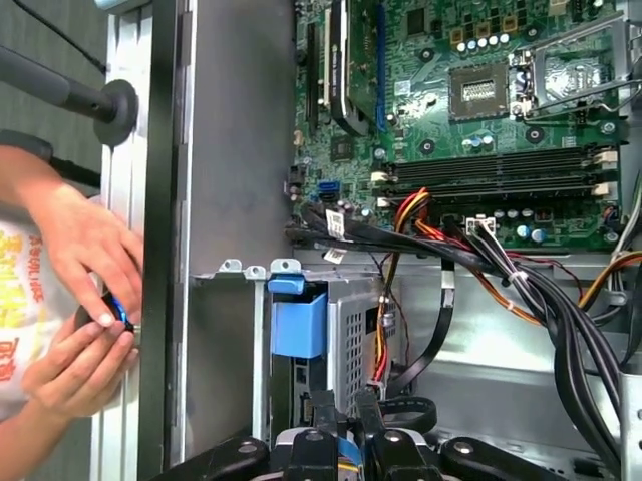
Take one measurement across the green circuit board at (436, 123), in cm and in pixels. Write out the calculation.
Actual size ≈ 24.3 cm
Edge pixels: (296, 121), (619, 126)
Apparent size = √((619 - 296)² + (126 - 121)²) = 323 px
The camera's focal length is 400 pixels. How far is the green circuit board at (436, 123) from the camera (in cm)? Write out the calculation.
Depth = focal length · actual size / apparent size = 400 · 24.3 / 323 = 30.1 cm
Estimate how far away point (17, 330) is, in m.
0.583
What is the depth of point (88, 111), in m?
0.459
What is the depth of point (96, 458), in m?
0.483
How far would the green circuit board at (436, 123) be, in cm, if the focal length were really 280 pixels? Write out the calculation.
Depth = focal length · actual size / apparent size = 280 · 24.3 / 323 = 21.1 cm
